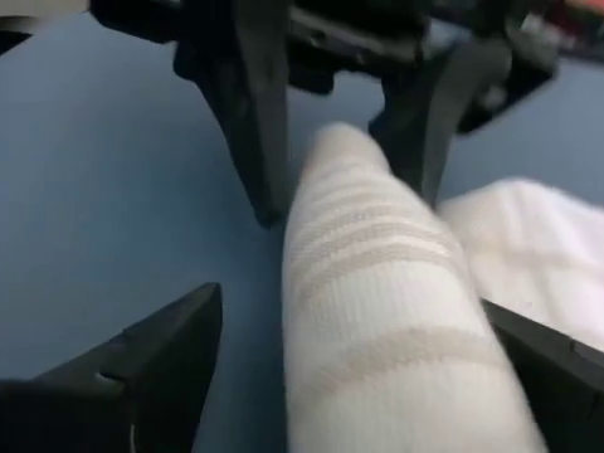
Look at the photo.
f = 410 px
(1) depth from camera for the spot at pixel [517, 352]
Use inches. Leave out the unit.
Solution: 2.9
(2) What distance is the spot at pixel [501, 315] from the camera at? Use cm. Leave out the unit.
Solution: 8.7
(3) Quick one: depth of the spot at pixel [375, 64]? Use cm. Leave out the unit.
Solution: 17.4
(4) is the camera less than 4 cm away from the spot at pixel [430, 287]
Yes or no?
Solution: No
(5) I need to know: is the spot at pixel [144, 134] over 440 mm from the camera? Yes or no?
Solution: No
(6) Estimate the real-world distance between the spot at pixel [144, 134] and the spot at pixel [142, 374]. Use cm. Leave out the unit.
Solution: 13.7
